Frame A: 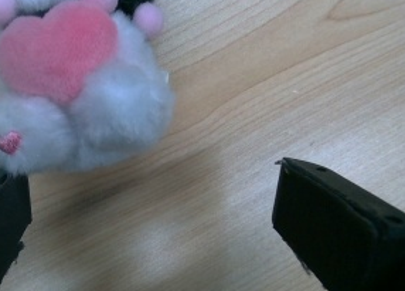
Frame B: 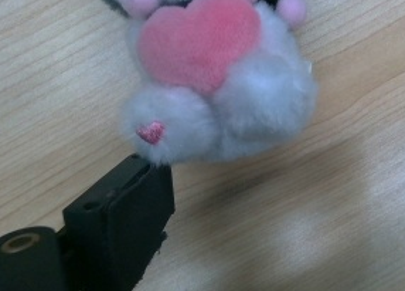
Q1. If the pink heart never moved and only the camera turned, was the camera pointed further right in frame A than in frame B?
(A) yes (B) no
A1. (A)

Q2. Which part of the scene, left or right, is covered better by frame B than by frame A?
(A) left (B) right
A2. (A)

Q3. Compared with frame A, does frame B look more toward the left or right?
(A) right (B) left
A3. (B)

